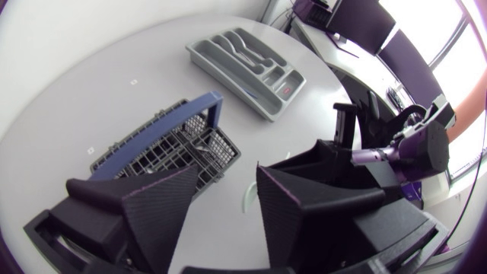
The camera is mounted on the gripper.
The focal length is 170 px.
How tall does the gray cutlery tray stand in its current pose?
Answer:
2 inches
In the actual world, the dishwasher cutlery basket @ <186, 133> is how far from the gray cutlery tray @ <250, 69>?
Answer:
15 inches
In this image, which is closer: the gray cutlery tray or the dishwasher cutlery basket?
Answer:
The dishwasher cutlery basket
